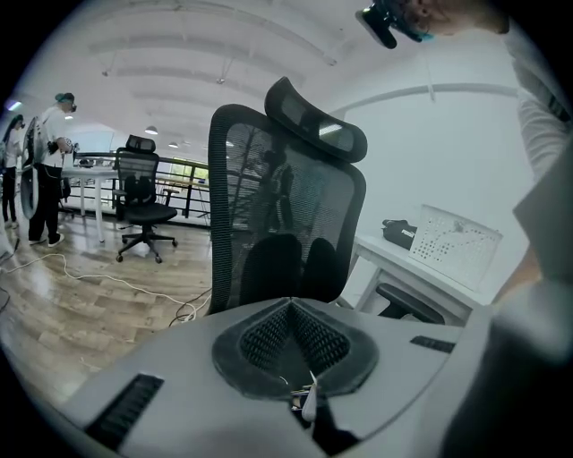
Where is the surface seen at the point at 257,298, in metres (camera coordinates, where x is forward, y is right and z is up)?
(0.284, -0.074, -0.156)

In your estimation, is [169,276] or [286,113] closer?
[286,113]

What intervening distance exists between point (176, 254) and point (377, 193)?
198.4 centimetres

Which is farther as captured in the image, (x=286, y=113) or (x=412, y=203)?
(x=412, y=203)

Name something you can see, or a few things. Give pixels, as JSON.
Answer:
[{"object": "white perforated container", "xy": [457, 241]}]

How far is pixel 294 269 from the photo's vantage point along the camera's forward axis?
33.9 centimetres

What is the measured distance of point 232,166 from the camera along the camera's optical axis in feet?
0.772

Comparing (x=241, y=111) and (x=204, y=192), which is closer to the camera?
(x=241, y=111)

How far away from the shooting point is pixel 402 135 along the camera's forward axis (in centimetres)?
79.8

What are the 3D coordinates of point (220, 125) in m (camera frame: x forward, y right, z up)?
(0.208, -0.134, 0.202)

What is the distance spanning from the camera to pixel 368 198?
1.077 metres

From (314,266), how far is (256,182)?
0.272 metres

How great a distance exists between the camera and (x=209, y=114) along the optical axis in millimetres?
3650

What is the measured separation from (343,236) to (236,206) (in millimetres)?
351

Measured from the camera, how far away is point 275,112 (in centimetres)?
25.7

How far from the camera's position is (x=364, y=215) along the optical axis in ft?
3.580

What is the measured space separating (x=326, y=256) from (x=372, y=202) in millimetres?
921

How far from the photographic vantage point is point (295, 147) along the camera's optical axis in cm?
31.7
